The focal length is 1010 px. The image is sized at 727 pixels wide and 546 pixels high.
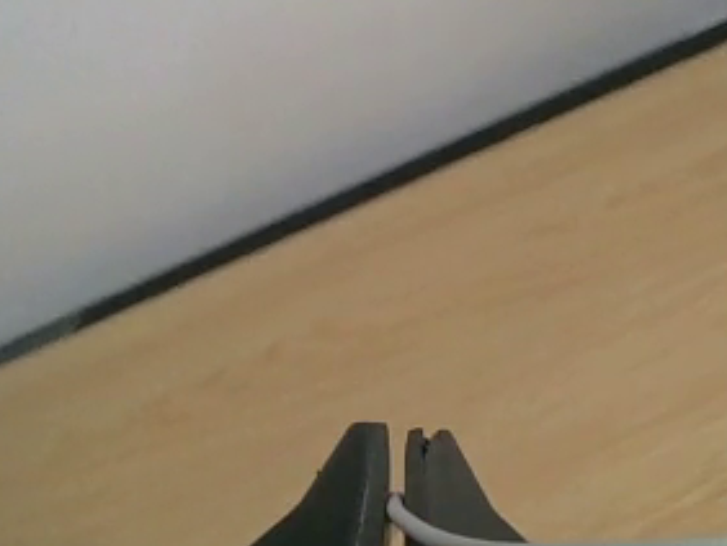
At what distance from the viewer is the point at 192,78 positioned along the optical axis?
528 mm

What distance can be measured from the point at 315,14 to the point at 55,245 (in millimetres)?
194

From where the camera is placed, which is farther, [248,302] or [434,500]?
[248,302]

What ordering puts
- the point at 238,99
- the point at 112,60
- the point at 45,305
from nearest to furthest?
the point at 112,60 < the point at 238,99 < the point at 45,305

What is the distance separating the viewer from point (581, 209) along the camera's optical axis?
533 mm

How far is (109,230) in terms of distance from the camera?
1.891 feet

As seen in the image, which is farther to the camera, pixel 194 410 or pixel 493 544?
pixel 194 410

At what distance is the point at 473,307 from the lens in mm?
510

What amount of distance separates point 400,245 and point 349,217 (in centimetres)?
4.0

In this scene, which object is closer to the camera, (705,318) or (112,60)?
(705,318)

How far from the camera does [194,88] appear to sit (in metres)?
0.53

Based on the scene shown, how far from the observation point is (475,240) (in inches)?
21.16

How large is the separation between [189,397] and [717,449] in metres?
0.26

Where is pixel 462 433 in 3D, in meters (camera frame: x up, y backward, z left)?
(-0.075, -0.466, -0.046)

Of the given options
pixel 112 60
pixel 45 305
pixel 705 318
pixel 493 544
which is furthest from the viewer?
pixel 45 305

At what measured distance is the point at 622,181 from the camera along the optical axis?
53.9cm

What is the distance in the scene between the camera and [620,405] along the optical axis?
17.96 inches

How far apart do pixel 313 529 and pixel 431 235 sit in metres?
0.45

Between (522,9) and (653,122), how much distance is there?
0.317 ft

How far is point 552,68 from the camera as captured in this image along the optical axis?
0.61 metres

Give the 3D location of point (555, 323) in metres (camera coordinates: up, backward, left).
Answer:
(-0.025, -0.493, -0.094)

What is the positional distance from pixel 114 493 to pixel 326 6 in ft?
0.88

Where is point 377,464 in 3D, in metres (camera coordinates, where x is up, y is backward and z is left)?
(-0.023, -0.122, -0.002)
